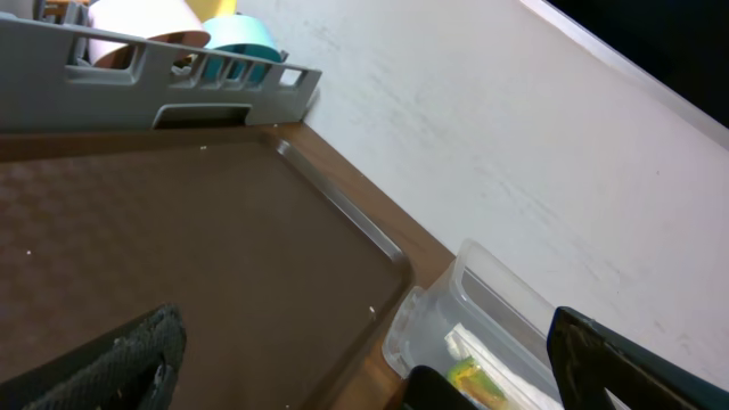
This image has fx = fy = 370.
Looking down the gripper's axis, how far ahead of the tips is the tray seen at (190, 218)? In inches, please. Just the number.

8.7

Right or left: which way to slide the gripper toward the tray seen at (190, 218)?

left

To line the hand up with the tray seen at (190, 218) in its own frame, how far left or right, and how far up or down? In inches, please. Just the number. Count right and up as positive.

(-6.0, -3.0)

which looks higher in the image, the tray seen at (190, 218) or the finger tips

the tray seen at (190, 218)

